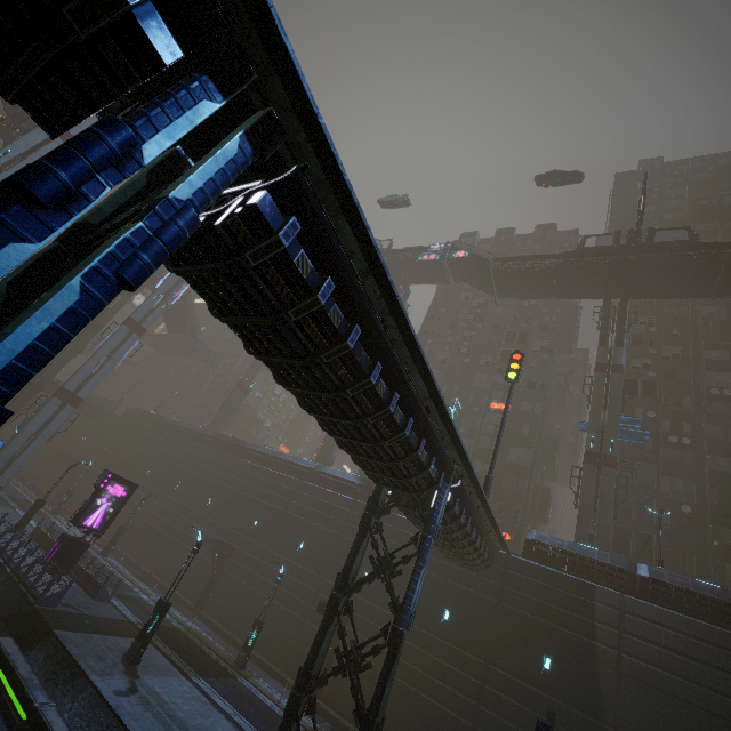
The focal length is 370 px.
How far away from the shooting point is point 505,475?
3759 centimetres

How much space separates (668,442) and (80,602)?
45.6 meters

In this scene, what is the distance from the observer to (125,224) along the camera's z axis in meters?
6.04

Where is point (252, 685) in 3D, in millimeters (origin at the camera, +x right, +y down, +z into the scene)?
(-6142, 17490, 19953)

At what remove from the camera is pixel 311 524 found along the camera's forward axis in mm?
30000

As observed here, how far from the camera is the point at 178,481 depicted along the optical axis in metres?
39.5

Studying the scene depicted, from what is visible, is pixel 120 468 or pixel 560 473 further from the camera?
pixel 560 473

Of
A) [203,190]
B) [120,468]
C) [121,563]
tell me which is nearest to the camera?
[203,190]

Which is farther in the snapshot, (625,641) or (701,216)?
(701,216)

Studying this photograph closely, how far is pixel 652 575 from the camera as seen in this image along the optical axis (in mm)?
20688

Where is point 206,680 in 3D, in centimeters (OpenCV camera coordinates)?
(-779, 1538, 1786)

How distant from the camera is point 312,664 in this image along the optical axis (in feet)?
40.7

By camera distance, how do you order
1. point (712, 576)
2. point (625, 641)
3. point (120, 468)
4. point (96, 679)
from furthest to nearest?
point (120, 468) → point (712, 576) → point (625, 641) → point (96, 679)

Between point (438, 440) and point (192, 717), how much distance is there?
14571 mm

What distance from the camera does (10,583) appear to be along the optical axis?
1823 cm

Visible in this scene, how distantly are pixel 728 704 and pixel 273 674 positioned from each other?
77.1 feet

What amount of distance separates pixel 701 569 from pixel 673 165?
191ft

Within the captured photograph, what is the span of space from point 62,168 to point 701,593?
97.4 feet

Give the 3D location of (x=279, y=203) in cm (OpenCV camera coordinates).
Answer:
(-148, -277, 627)

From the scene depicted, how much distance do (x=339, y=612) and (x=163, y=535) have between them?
29.7 metres

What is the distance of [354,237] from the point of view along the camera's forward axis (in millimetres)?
7254

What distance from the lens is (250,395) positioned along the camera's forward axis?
66375mm

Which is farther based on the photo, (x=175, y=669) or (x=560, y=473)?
(x=560, y=473)
